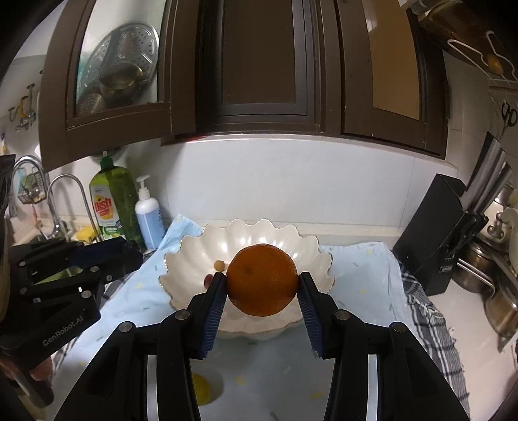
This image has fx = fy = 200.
- Give your best guess for how wide the orange is. (Unit: cm)
- 4.1 centimetres
- The white scalloped bowl vs the orange, which is nearer the lens?
- the orange
- what depth is the black knife block at
(Unit: cm)
- 30.0 centimetres
